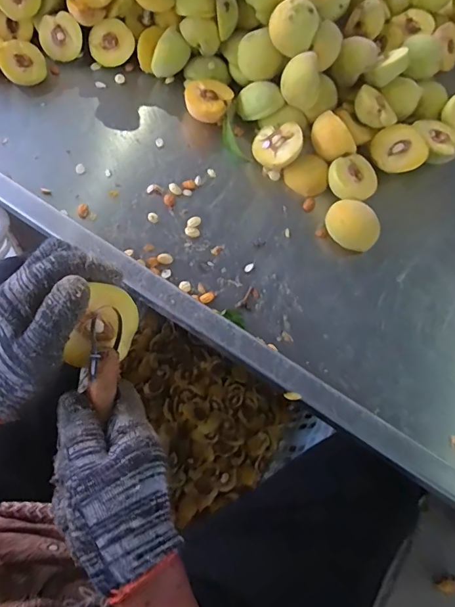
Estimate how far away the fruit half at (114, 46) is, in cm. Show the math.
Opposite edges: (111, 18), (111, 68)
Physical span ≈ 7.1 cm
Apparent span = 68 − 18 = 50 px
Focal length ≈ 430 px
Distance = focal length × physical span ÷ apparent span = 430 × 7.1 ÷ 50 = 61.1 cm
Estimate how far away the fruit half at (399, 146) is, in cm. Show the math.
Opposite edges: (368, 150), (429, 150)
Physical span ≈ 7.7 cm
Apparent span = 429 − 368 = 61 px
Distance = focal length × physical span ÷ apparent span = 430 × 7.7 ÷ 61 = 54.3 cm
